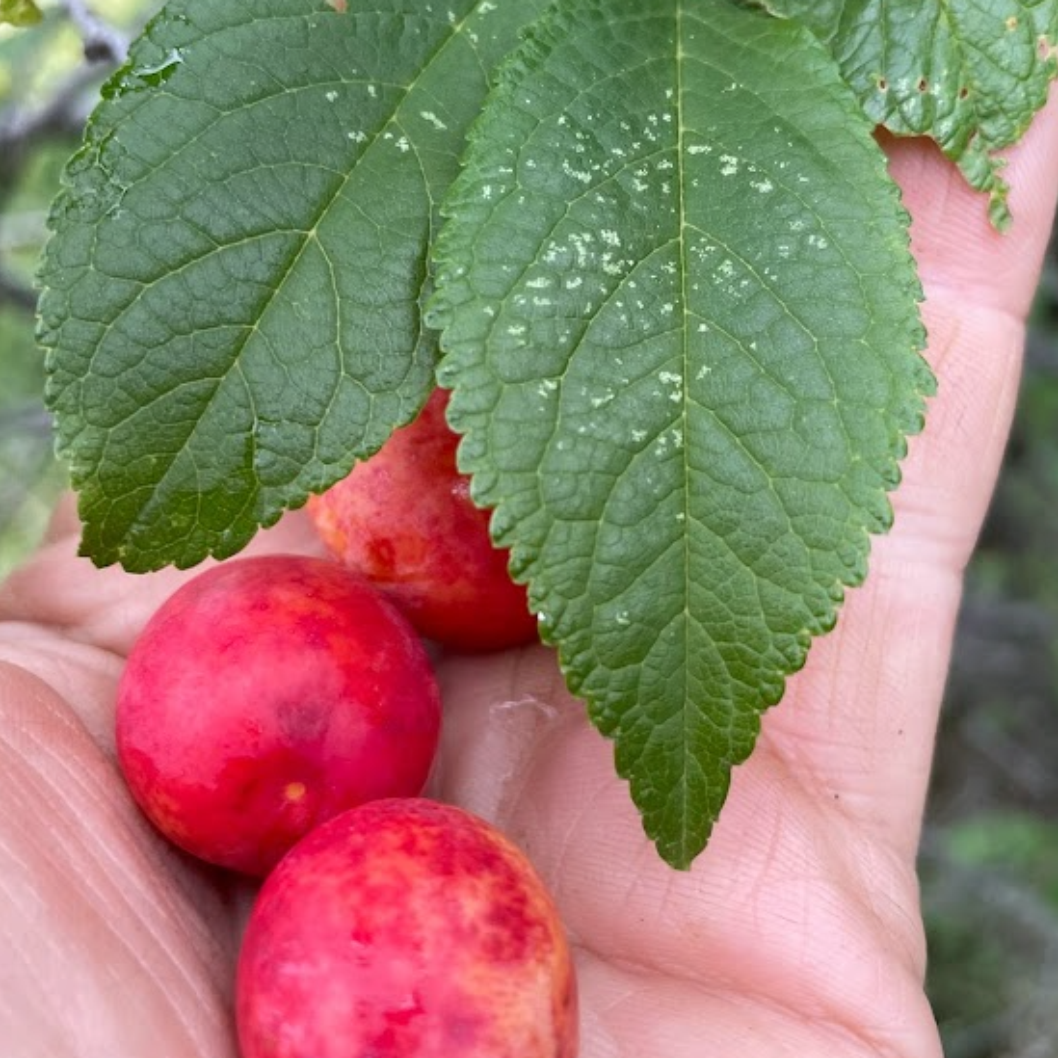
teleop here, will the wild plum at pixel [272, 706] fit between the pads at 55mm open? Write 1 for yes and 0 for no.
1
